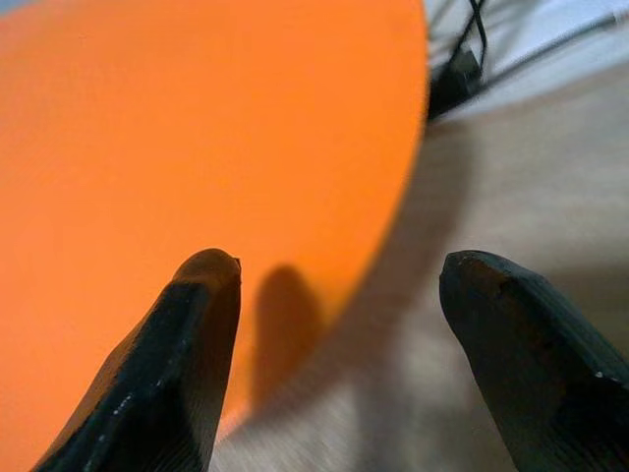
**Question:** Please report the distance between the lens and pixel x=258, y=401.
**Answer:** 10.1 centimetres

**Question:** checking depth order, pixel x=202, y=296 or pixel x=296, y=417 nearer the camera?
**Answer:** pixel x=202, y=296

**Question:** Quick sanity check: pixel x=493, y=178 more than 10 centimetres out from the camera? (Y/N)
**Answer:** Y

